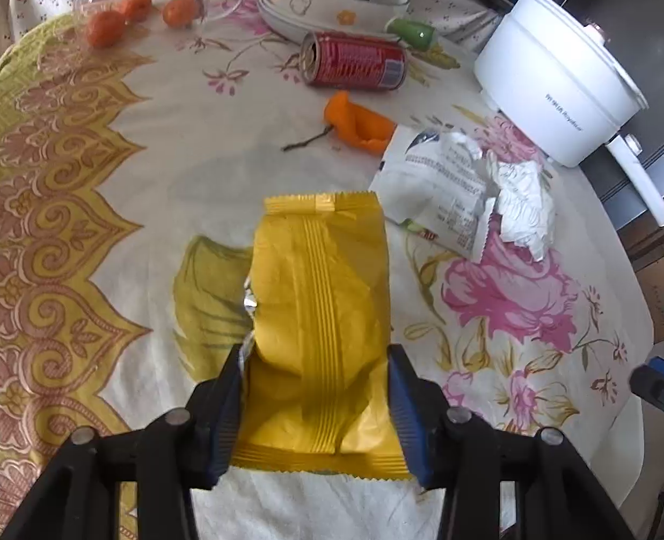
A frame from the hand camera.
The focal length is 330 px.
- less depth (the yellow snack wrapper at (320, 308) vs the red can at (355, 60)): the yellow snack wrapper
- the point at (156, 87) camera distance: 204 mm
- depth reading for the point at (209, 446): 66 mm
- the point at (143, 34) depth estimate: 228 mm
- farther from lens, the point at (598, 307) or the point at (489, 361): the point at (598, 307)
